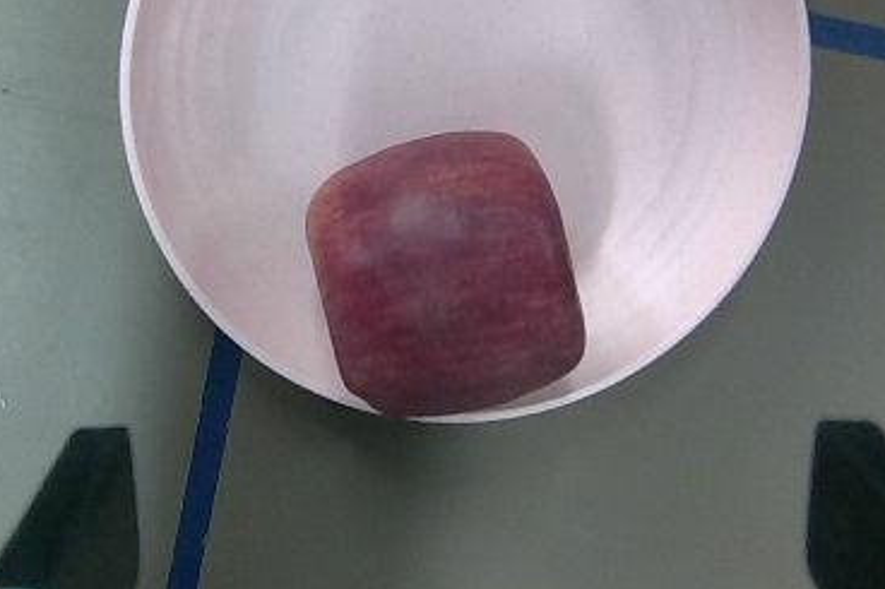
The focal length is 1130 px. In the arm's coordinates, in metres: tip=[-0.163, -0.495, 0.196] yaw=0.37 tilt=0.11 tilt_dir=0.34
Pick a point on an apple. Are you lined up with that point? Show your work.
Apple: pixel (441, 253)
Spot straight below the gripper: (387, 231)
Error right in the image ≈ 0.013 m
Error up in the image ≈ -0.006 m
Image right, in the arm's axes = (cos(yaw), sin(yaw)) = (cos(0.37), sin(0.37)) = (0.932, 0.362)
Image up, in the arm's axes = (-sin(yaw), cos(yaw)) = (-0.362, 0.932)
Move = error right * image right + error up * image up = 0.013 * (0.932, 0.362) + (-0.006) * (-0.362, 0.932) = (0.014, -0.001) m
New position = tip + move = (-0.163, -0.495) + (0.014, -0.001) = (-0.149, -0.496) m
Distance to move = sqrt(0.014^2 + (-0.001)^2) = 0.014 m
Lined up (within 0.02 m)? 0.014 < 0.02, so yes
